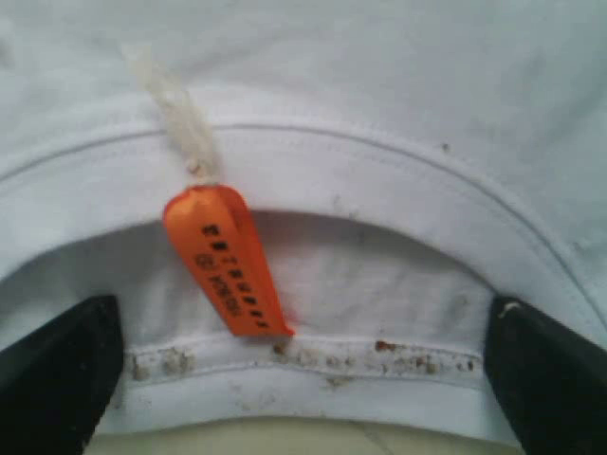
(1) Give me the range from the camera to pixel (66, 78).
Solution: 94mm
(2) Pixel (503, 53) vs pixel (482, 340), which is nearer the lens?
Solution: pixel (503, 53)
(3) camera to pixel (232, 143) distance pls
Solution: 96mm
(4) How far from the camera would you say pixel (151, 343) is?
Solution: 122mm
